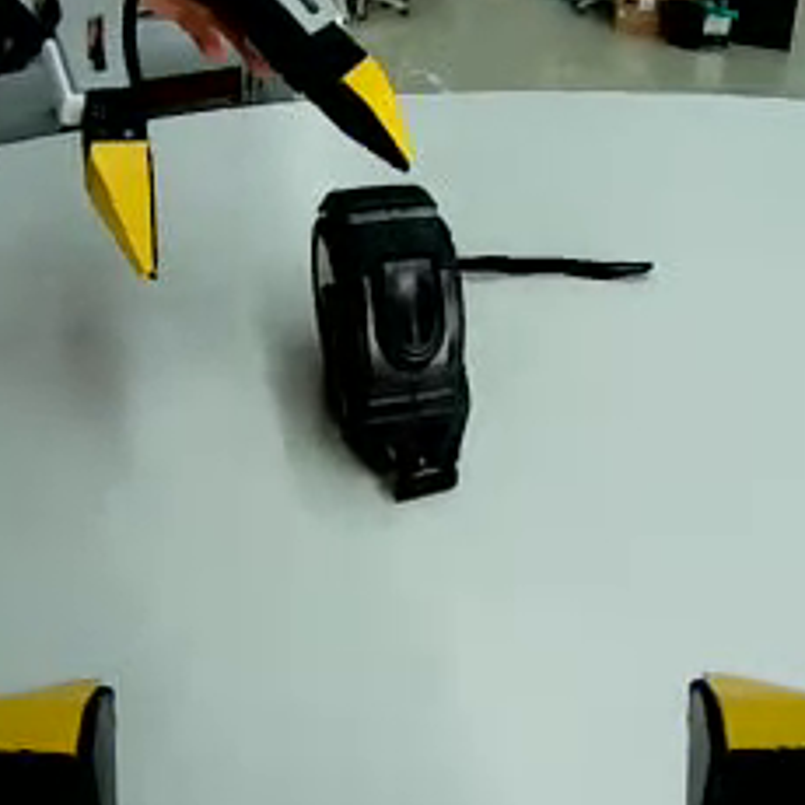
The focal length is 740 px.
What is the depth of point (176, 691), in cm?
19.0
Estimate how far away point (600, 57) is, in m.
3.856
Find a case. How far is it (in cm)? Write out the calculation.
Position in the image: (390, 334)
Edges: (385, 187), (396, 495)
Span in the image = √((396 − 385)² + (495 − 187)²) = 308 px
Real span ≈ 10.7 cm
Distance = focal length × real span ÷ span in the image = 740 × 10.7 ÷ 308 = 25.7 cm
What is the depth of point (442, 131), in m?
0.558
